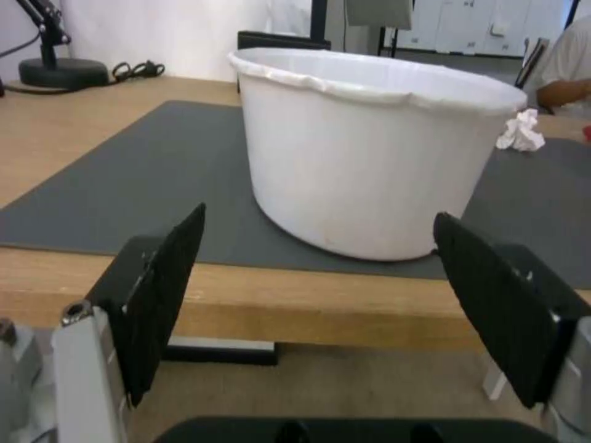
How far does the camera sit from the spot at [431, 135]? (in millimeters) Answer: 168 millimeters.
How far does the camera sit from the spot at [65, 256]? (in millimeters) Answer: 199 millimeters.
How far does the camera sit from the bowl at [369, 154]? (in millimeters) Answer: 174 millimeters.
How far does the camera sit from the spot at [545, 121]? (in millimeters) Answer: 732 millimeters.
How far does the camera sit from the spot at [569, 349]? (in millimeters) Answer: 70 millimeters.
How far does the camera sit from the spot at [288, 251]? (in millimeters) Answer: 222 millimeters.
